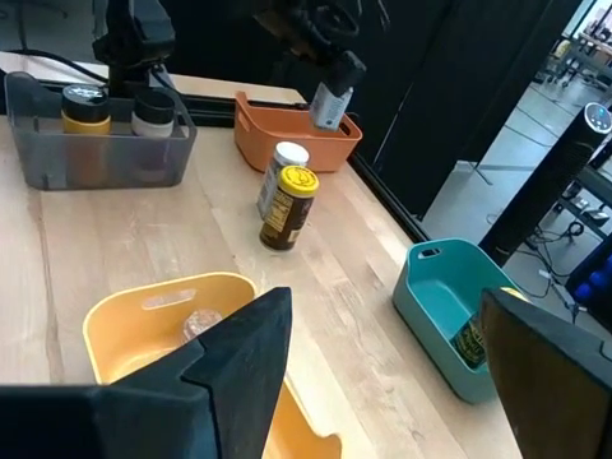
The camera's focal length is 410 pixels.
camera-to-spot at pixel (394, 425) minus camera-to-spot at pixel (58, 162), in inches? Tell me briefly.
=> -3.1 inches, approximately.
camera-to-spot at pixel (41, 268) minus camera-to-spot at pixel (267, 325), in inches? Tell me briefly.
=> 13.8 inches, approximately.
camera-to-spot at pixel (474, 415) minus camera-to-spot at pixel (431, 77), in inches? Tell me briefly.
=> -46.3 inches, approximately.
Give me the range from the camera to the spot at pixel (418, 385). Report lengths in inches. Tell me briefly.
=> Looks like 18.0 inches.
